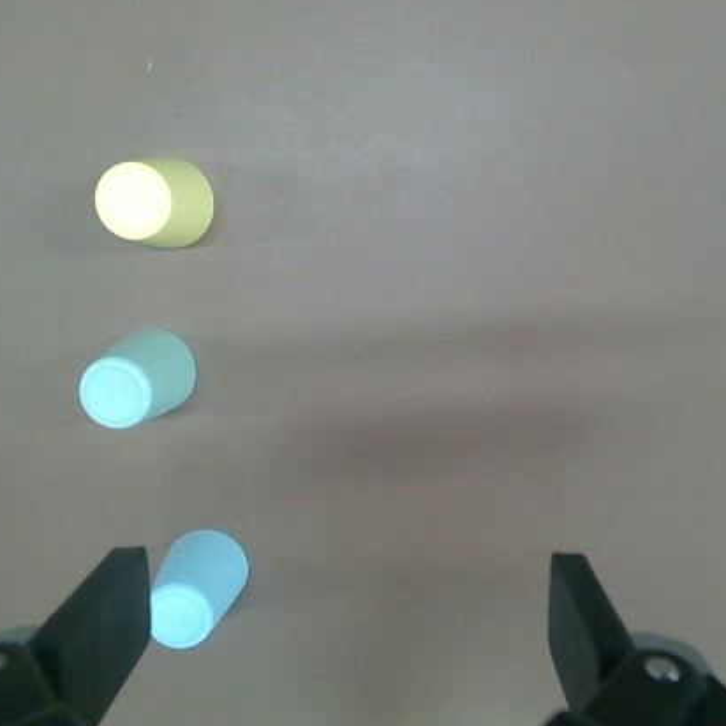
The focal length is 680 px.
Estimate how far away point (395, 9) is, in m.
0.55
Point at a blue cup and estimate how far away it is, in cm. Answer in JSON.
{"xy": [143, 377], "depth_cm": 50.9}
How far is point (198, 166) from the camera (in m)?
0.57
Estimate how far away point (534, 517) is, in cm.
61.2
